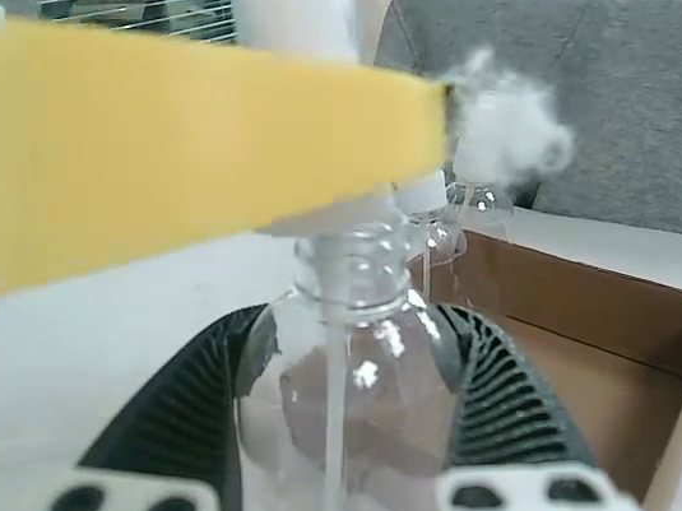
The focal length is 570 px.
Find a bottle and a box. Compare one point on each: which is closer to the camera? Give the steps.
Bottle: pixel (351, 366), depth ≈ 9.6 cm
Box: pixel (629, 349), depth ≈ 31.1 cm
Depths: 9.6 < 31.1
Answer: bottle
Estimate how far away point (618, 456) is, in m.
0.26
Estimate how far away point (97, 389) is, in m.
0.32
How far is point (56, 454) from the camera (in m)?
0.28
